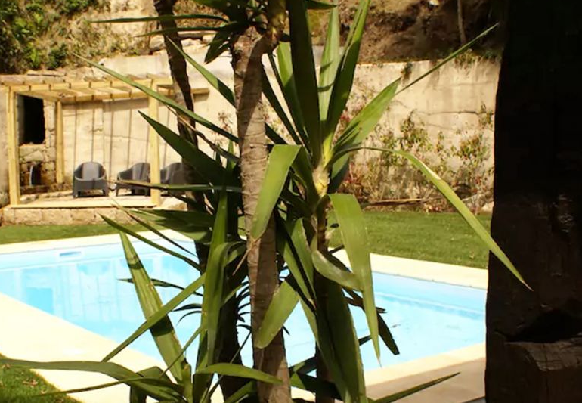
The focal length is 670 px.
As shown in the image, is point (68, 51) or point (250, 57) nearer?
point (250, 57)

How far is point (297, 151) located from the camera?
114 centimetres

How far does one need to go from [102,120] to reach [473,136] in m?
8.34

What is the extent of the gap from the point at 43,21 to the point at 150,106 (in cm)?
556

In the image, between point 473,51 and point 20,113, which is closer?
point 473,51

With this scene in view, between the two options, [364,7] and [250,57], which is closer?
[250,57]

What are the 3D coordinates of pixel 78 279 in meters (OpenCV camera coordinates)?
(-2.92, 1.07, 8.90)

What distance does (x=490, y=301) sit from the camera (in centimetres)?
141

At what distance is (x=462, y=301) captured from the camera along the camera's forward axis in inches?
269

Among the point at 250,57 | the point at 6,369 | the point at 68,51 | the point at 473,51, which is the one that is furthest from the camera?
the point at 68,51

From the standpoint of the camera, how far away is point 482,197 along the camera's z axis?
12.8 m

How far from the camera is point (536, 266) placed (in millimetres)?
1319

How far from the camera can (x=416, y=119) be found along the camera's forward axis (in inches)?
528

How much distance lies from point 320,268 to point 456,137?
40.6 ft

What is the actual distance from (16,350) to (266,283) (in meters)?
3.95

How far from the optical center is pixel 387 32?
1670cm

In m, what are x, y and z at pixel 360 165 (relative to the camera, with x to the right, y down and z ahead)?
(1.42, -0.74, 14.08)

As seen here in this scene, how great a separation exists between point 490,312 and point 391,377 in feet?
9.53

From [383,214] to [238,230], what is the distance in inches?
461

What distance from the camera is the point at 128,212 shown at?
1457 mm

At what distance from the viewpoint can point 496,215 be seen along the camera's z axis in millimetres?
1379

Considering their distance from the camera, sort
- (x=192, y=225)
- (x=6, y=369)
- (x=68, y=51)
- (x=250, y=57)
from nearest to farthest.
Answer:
(x=250, y=57)
(x=192, y=225)
(x=6, y=369)
(x=68, y=51)

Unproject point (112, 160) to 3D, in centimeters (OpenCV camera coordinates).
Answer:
(-426, -98, 1566)
